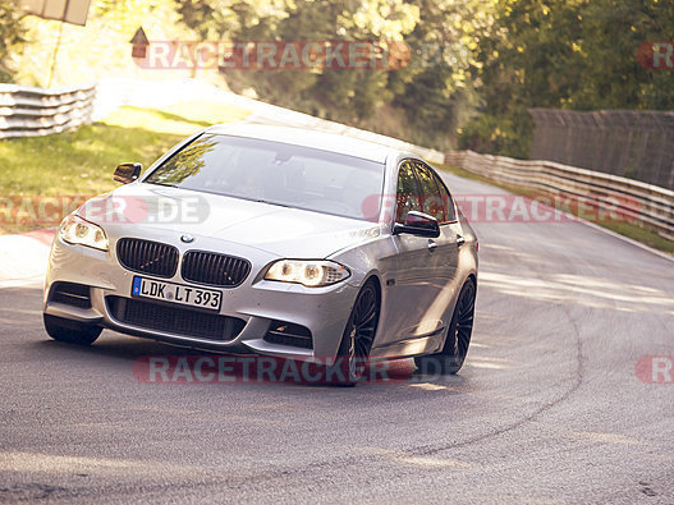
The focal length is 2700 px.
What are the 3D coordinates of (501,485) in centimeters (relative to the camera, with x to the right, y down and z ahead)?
(79, 111, 1290)

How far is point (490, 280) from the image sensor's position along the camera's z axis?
114ft

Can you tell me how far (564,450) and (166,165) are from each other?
5.29m

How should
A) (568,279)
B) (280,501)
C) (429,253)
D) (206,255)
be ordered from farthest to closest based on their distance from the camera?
(568,279) → (429,253) → (206,255) → (280,501)

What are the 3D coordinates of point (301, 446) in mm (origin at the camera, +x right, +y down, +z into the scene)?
(-179, 972, 13487)

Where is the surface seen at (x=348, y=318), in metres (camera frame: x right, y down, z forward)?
(0.07, 0.41, 16.65)

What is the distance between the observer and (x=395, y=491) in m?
12.1

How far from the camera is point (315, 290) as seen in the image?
53.4 ft

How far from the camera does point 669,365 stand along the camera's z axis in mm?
23975

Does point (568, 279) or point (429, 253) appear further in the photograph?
point (568, 279)

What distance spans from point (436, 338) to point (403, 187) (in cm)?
128

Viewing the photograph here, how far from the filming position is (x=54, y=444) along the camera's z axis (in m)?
12.3

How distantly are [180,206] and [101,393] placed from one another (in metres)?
2.88

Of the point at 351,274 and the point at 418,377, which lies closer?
the point at 351,274

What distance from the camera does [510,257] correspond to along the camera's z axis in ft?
136

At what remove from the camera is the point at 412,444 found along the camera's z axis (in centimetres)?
1446

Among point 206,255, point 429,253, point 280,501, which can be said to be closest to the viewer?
point 280,501

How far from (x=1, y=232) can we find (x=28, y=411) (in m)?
16.0

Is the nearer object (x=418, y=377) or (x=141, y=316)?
(x=141, y=316)

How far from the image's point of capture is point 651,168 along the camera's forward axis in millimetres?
71691

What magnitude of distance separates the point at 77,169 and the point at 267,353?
1274 inches

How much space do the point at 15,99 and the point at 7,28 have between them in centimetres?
1685

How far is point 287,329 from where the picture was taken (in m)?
16.3
